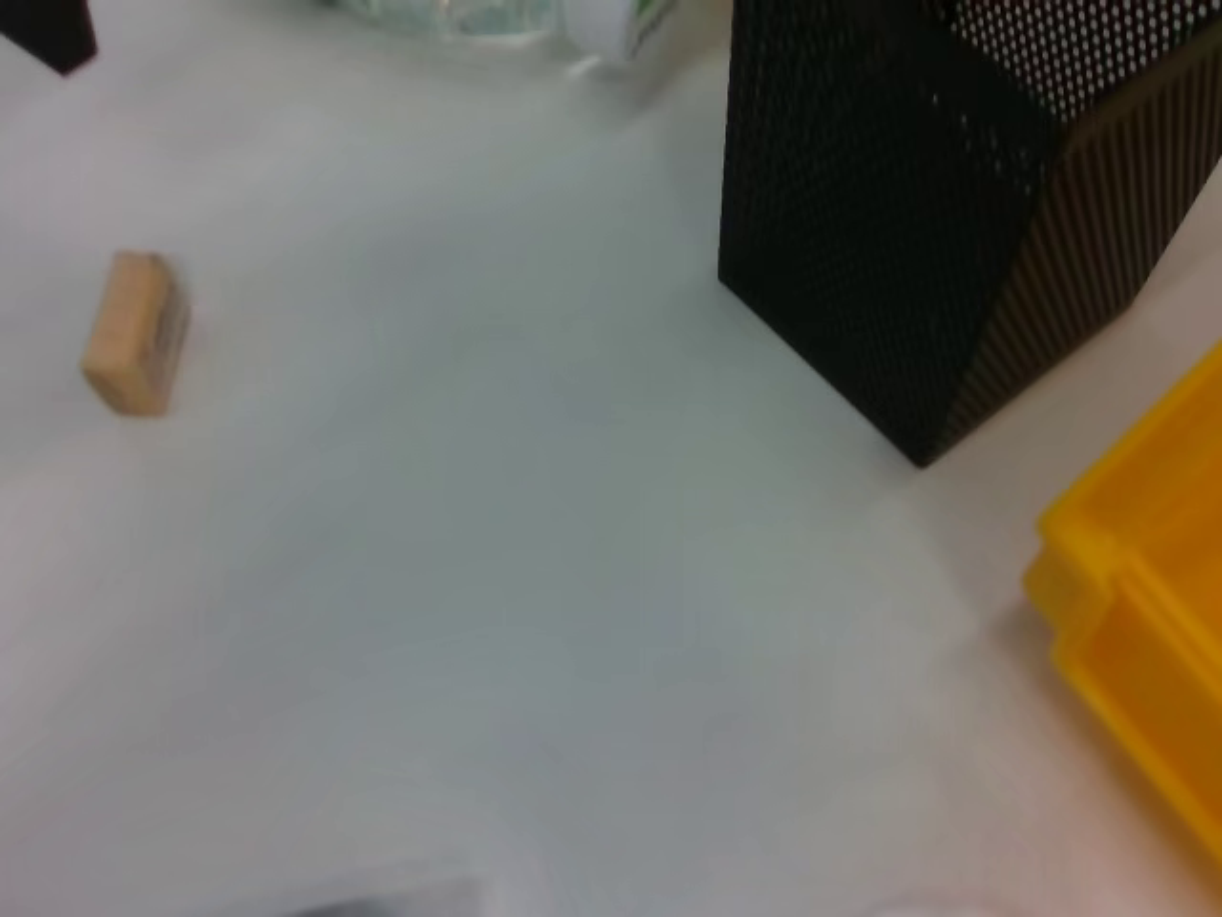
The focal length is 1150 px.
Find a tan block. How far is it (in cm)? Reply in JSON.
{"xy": [128, 363], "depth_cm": 25.2}
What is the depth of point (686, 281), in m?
0.28
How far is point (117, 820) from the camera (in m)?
0.23
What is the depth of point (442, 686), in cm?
24.0
